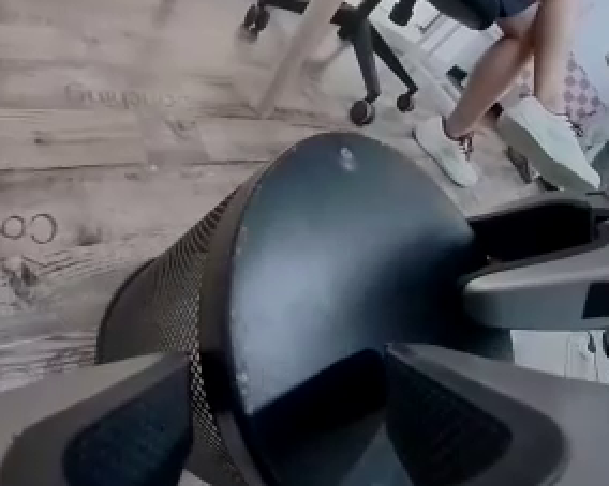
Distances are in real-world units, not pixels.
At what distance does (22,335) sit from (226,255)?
29.9 centimetres

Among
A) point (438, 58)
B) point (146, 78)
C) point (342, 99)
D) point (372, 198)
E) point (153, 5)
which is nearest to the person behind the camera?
point (372, 198)

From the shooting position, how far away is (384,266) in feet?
0.379

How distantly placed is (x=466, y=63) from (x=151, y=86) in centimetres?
250.5

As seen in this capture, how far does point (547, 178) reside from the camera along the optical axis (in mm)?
692

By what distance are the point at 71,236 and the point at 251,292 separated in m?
0.325

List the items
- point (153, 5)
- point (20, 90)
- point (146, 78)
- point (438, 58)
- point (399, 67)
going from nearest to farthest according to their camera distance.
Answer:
point (20, 90), point (146, 78), point (153, 5), point (399, 67), point (438, 58)

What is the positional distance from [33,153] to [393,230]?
41.9 cm

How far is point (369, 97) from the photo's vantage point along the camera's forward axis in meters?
0.788

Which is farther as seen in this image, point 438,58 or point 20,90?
point 438,58

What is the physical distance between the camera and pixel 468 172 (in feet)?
3.456

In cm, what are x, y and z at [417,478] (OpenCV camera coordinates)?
(3.1, 6.7, 8.1)

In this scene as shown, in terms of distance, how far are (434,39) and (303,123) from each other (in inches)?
66.45

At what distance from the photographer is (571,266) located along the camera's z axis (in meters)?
0.127

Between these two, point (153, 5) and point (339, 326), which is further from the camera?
point (153, 5)

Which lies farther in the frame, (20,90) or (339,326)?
(20,90)

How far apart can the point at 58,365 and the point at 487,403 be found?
1.129ft

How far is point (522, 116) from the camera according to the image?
2.056ft

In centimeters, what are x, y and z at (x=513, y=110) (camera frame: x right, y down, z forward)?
(48.6, -29.0, 63.4)

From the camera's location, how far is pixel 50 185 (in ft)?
1.022

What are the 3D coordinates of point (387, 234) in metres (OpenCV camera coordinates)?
(0.030, -0.003, 0.118)

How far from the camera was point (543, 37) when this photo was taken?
2.013 feet

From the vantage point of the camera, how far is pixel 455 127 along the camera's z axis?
3.111 feet
